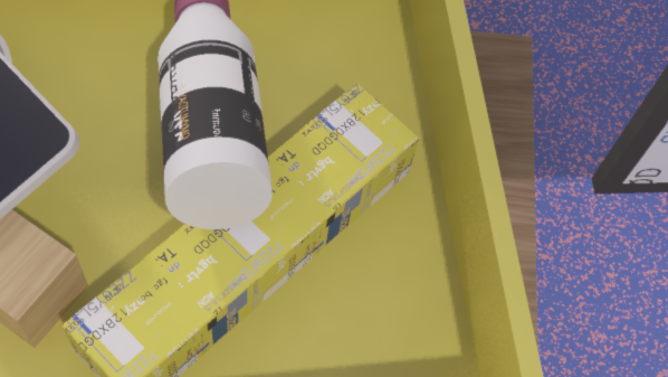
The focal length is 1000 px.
What depth would a depth sensor at the camera report for the bottle @ (x=211, y=116), in centimetres? No need to be exact.
Answer:
47 centimetres
I'm checking: the box @ (x=242, y=258) further than 120 centimetres from the camera? Answer yes or no.
Answer:
no
Is the cube @ (x=21, y=277) more distant from the camera than 34 centimetres? Answer yes or no.
Answer:
yes
Tell me the distance from the camera to the spot at (x=191, y=22). [centimetres] No need to be exact.
Answer:
51 centimetres
how far between the bottle @ (x=211, y=116) and the box @ (x=242, y=258)
[centimetres] No need to be exact.
Answer:
7 centimetres
Guess how far the spot at (x=639, y=227) is from the lens. [centimetres] No need to be exact.
Answer:
56 centimetres
What depth would a depth sensor at the camera report for the spot at (x=68, y=235), in centimetres? No need to be exact.
Answer:
53 centimetres
Please report the distance between the lens and the spot at (x=308, y=242). [centimetres] No need to be exact.
Answer:
50 centimetres
